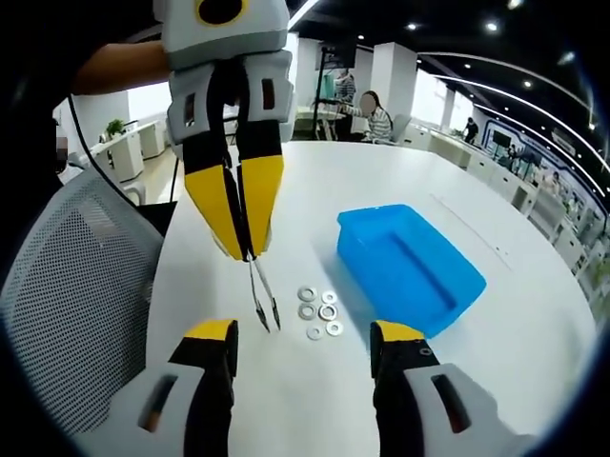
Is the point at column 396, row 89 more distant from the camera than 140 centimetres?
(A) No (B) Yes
(B)
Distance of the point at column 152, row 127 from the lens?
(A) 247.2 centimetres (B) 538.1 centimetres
(A)
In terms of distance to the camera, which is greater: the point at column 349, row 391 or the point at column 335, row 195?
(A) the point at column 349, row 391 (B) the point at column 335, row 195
(B)
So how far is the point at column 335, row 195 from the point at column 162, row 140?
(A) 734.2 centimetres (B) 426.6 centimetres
(B)
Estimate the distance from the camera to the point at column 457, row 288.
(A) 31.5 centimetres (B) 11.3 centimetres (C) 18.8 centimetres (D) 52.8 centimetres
(C)
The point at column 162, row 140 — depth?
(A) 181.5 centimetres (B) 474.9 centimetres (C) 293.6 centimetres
(C)
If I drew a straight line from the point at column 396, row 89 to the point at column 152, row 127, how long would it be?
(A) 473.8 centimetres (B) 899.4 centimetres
(A)
